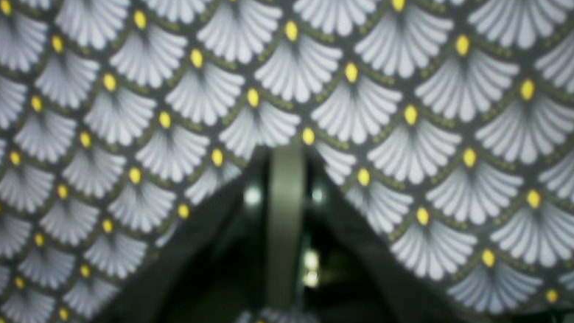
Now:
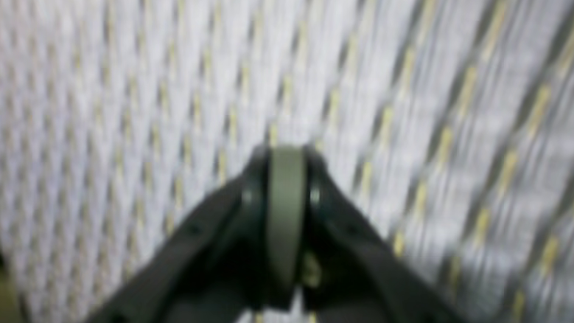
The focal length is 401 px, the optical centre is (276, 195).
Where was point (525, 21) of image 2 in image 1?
out of view
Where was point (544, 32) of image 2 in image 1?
out of view
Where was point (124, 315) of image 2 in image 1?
on the gripper
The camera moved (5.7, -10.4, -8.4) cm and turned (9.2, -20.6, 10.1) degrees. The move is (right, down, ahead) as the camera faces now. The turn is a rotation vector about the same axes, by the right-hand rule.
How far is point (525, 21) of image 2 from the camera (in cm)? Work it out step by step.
In image 1: out of view, so can't triangulate
Depth by eye ~ 15.1 cm
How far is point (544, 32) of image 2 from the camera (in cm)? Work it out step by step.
In image 1: out of view, so can't triangulate
Depth by eye ~ 14.9 cm
